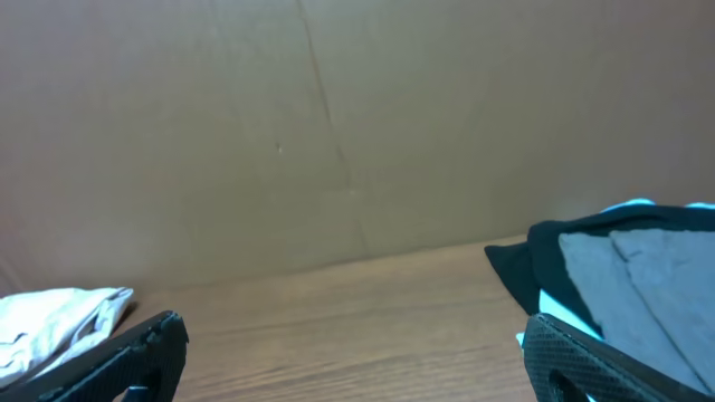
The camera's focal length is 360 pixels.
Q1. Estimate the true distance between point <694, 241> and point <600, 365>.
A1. about 56.9 cm

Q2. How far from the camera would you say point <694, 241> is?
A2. about 47.0 cm

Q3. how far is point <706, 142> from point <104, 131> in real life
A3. about 102.1 cm

